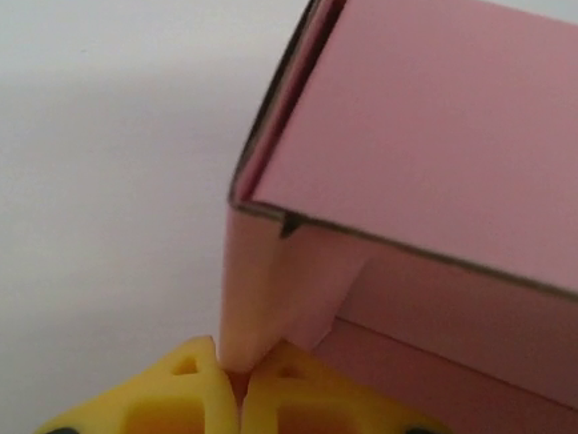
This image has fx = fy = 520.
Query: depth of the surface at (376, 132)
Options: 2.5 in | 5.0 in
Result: 2.5 in
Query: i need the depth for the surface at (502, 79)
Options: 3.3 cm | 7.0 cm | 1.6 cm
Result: 7.0 cm
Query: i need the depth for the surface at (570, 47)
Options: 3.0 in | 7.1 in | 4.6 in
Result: 3.0 in
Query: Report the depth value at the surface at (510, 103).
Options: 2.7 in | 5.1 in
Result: 2.7 in
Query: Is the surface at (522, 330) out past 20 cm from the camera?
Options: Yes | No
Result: No
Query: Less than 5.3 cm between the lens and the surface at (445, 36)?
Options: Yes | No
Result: No
